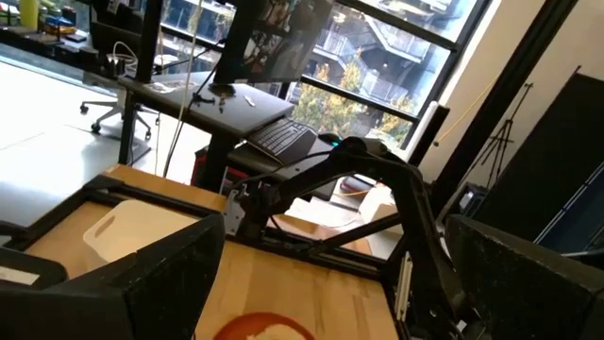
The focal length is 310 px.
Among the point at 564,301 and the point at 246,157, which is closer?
the point at 564,301

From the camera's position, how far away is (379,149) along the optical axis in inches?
20.20

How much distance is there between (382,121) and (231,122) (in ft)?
9.473

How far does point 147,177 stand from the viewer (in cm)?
80.3

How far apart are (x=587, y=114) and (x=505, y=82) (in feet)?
8.245

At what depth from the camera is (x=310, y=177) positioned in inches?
22.90

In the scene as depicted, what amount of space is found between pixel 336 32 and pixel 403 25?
702 mm

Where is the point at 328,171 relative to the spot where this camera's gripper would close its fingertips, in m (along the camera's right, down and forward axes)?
(0.033, -0.022, 0.432)

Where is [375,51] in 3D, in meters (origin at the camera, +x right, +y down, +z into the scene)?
(0.767, -1.323, 3.319)

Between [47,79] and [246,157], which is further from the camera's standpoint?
[47,79]

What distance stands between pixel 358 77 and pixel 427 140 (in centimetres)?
115.7

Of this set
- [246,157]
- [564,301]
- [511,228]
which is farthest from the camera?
[511,228]

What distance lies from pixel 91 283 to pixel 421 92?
12.442 ft

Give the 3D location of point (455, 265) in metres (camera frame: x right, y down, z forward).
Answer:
(0.050, 0.031, 0.100)

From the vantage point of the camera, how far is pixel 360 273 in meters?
0.766

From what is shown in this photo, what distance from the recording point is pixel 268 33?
91.9cm

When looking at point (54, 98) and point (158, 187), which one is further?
point (54, 98)

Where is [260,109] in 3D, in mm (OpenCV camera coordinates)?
(-179, -260, 1248)

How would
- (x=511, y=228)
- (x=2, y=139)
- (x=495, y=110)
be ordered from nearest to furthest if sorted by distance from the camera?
(x=495, y=110)
(x=2, y=139)
(x=511, y=228)

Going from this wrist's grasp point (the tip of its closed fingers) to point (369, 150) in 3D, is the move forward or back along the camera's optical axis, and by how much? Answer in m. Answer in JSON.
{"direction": "forward", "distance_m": 0.385}

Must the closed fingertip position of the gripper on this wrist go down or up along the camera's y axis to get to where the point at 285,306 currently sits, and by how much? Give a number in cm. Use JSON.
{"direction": "down", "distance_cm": 24.5}

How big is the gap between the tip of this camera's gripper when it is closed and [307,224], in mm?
782

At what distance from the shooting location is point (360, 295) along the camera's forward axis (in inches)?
27.88

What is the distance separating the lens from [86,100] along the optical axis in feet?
9.624

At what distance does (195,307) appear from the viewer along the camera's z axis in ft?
0.284

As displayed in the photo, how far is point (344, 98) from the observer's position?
353.0cm

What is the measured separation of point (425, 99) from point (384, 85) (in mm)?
497
